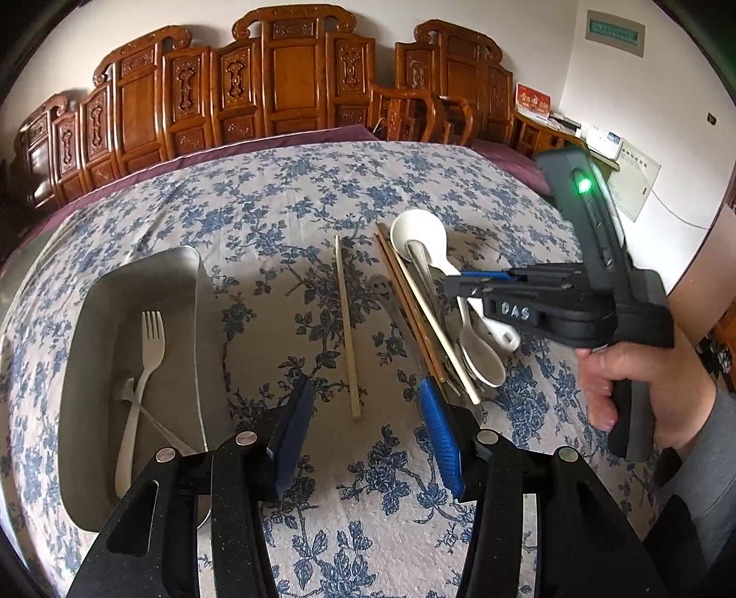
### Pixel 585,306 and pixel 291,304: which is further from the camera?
Pixel 291,304, by depth.

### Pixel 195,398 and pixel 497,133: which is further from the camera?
Pixel 497,133, by depth.

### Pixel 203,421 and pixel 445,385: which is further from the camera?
Pixel 445,385, by depth.

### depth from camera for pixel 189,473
The camera is 6.3 cm from pixel 189,473.

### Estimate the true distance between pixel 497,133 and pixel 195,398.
Around 166.0 cm, point to point.

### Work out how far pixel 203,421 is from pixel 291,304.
The distance is about 13.5 cm.

